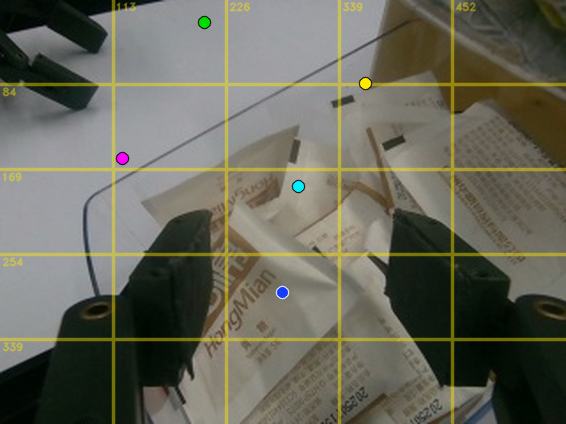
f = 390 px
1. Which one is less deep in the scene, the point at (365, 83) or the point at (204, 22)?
The point at (365, 83)
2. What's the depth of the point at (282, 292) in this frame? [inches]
4.4in
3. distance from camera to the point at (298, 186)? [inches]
6.1in
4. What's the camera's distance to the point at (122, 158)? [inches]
9.1in
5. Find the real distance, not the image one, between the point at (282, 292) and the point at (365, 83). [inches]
4.1in
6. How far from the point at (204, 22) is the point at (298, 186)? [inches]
10.6in
